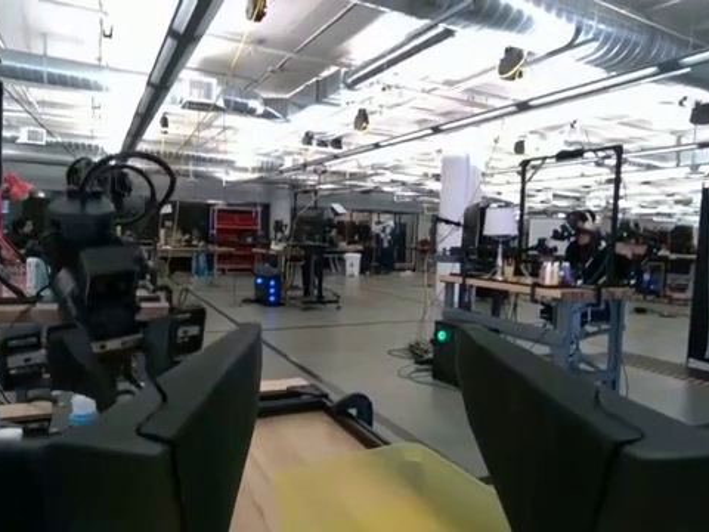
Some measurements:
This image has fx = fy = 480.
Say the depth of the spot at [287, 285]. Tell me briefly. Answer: 6.32 m or so.
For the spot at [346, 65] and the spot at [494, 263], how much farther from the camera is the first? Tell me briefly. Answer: My estimate is 1.16 m.
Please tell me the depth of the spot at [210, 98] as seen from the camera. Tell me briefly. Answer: The spot at [210, 98] sits about 5.38 m away.
